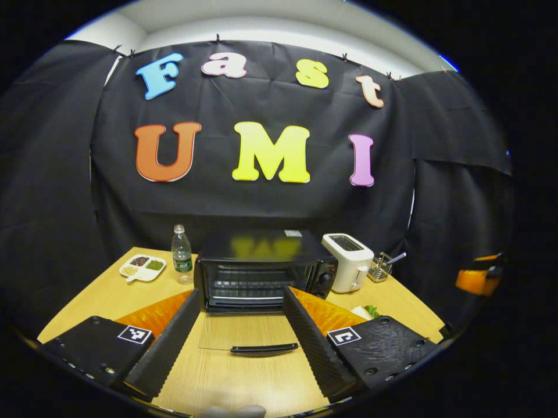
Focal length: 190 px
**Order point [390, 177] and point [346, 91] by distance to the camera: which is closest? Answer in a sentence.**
Checking point [390, 177] against point [346, 91], the one with less depth is point [346, 91].

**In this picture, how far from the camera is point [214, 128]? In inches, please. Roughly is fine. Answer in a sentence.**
Looking through the camera, point [214, 128] is about 27 inches away.

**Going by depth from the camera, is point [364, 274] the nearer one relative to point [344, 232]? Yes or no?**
yes

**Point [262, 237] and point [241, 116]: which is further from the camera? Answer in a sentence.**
Of the pair point [262, 237] and point [241, 116], the one farther out is point [241, 116].

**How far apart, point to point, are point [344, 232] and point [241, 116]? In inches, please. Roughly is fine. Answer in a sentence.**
The estimated distance from point [241, 116] to point [344, 232] is 30 inches.

